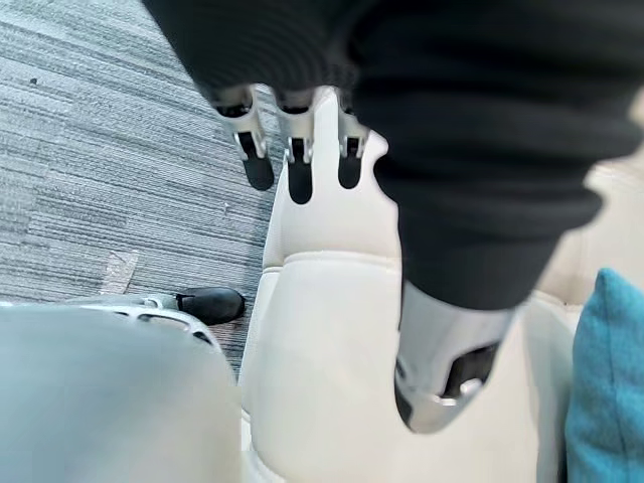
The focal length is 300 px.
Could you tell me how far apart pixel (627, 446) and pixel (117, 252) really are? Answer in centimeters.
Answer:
about 71 cm
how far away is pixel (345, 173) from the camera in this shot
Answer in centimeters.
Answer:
about 18 cm
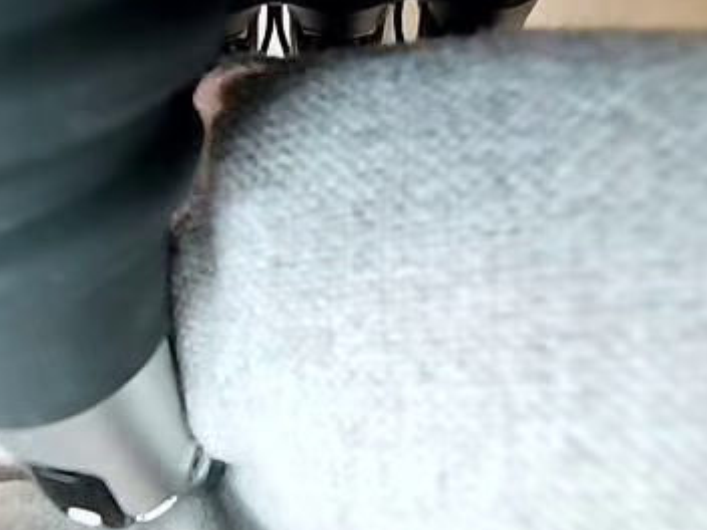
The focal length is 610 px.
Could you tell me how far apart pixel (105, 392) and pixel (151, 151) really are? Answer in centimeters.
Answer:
about 3 cm
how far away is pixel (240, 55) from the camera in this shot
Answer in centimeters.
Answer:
about 8 cm
